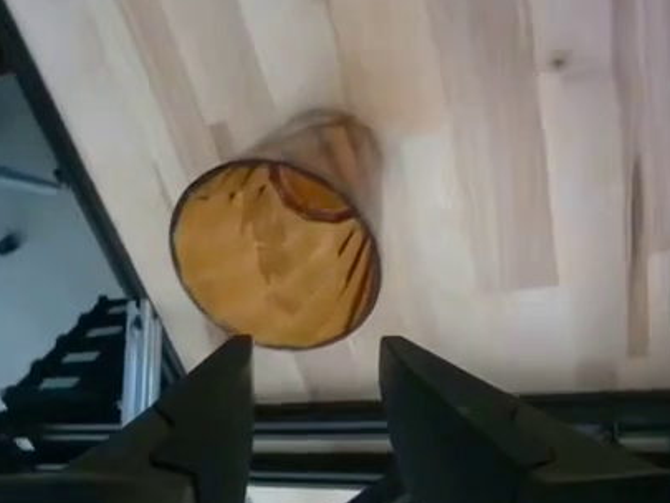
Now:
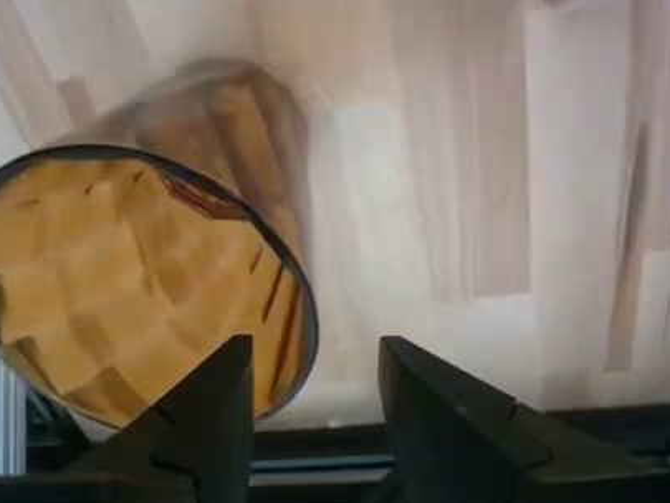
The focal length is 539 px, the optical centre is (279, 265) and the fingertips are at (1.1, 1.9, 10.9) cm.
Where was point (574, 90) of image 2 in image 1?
[579, 129]
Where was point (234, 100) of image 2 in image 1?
[334, 134]
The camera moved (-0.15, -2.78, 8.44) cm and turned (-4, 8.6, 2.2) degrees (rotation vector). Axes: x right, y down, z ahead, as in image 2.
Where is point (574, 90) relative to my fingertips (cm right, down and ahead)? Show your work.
Same point in image 1: (579, 129)
Lens distortion: small
Corrected for the turn = (579, 129) rotated by (4, -8.6, -2.2) degrees = (480, 89)
Disparity in x = 480 - 574 = -94 px
Pixels from centre = 480 - 279 = 201 px
Depth = (focal length * move right - pixels from centre * move ahead) / disparity = (539 * (-0.15) - 201 * 8.44) / (-94) = (-80.85 - 1696.44) / (-94) = -1777.29 / (-94) = 18.9 cm
Right of the camera ~ 10.5 cm
Down from the camera ~ -6.2 cm
From the fingertips = (right, down, depth) - fingertips = (10.5, -6.2, 18.9) - (1.1, 1.9, 10.9) = (9.4, -8.1, 8.0) cm
Between the fingers? no
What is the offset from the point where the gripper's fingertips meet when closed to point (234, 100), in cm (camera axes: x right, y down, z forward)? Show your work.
Same point in image 1: (334, 134)
Lens distortion: small, but there's too little parallax to triangulate reliably
Estimated depth ~ 19.3 cm
Right of the camera = (x - centre x) * depth / focal length = (234 - 279) * 19.3 / 539 = -1.6 cm
Down from the camera = (y - centre y) * depth / focal length = (100 - 265) * 19.3 / 539 = -5.9 cm
From the fingertips = (right, down, depth) - fingertips = (-1.6, -5.9, 19.3) - (1.1, 1.9, 10.9) = (-2.7, -7.8, 8.4) cm
Between the fingers? no
